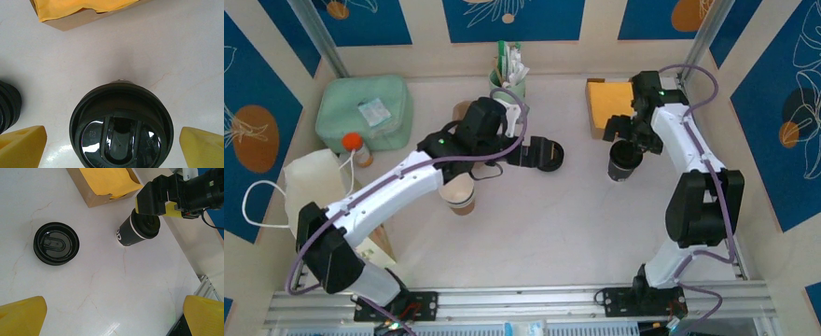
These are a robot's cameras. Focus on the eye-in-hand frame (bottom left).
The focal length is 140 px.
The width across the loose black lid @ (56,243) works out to 9 centimeters.
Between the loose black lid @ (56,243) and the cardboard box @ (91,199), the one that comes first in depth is the loose black lid.
